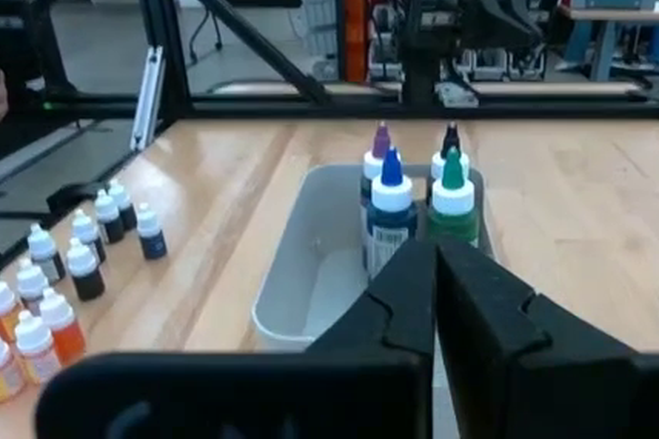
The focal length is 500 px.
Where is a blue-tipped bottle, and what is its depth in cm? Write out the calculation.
Position in the image: (393, 214)
Edges: (367, 213), (416, 213)
Size in the image = 416 − 367 = 49 px
Physical size ≈ 3.3 cm
Distance = focal length × physical size ÷ size in the image = 500 × 3.3 ÷ 49 = 33.7 cm
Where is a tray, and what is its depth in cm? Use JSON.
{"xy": [314, 284], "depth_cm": 38.8}
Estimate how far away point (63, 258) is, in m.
0.427
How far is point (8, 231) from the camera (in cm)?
194.6
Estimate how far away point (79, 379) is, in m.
0.036
